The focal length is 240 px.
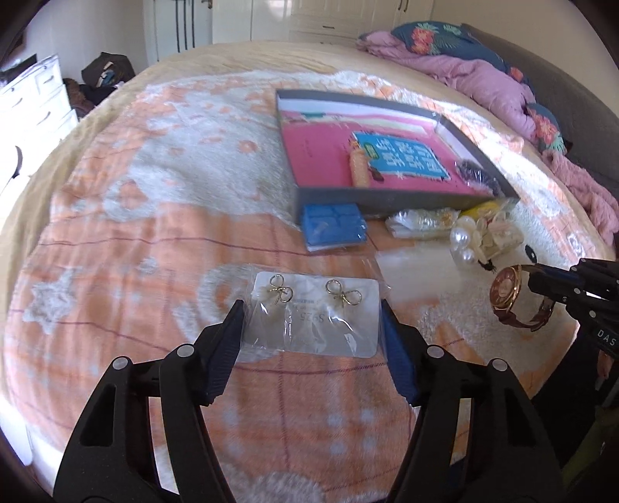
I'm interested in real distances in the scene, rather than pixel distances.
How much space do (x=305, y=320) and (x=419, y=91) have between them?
2.632ft

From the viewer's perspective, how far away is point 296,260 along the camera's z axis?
16.7 cm

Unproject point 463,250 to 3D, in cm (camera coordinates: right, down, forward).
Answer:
(13.1, 0.3, 17.2)

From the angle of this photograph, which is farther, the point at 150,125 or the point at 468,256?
the point at 150,125

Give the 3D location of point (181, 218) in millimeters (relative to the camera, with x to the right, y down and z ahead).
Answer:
(-103, -23, 171)

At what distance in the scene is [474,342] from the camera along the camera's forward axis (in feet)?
0.466

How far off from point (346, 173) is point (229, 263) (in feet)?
0.494

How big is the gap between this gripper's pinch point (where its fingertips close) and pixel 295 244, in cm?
5.9

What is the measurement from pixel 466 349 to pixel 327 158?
22.7 centimetres

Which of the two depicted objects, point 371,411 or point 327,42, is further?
point 327,42

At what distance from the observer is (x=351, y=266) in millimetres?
170

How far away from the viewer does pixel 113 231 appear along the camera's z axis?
0.526ft

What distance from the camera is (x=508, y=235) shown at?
0.189m

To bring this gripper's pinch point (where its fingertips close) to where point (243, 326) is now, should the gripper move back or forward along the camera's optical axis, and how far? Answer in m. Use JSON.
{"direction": "back", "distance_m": 0.027}

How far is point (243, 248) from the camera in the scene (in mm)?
164

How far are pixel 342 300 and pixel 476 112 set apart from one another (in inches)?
39.23

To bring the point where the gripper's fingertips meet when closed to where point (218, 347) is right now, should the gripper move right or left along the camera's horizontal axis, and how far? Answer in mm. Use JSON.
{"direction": "left", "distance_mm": 33}

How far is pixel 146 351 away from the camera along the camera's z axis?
0.363 ft

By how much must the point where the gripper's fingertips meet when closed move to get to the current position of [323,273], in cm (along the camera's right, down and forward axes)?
(1.0, -1.7, 3.2)

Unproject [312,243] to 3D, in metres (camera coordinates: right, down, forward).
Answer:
(0.002, -0.003, 0.162)

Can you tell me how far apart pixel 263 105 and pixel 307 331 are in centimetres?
35.5

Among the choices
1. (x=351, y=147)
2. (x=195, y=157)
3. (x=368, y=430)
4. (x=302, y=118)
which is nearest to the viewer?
(x=368, y=430)

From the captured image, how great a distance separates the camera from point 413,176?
0.253 m

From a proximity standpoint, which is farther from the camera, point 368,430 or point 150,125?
point 150,125

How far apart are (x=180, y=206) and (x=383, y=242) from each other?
0.560 ft

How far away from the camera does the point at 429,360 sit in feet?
0.223

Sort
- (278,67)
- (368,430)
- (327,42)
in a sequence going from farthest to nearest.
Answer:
(327,42) > (278,67) > (368,430)
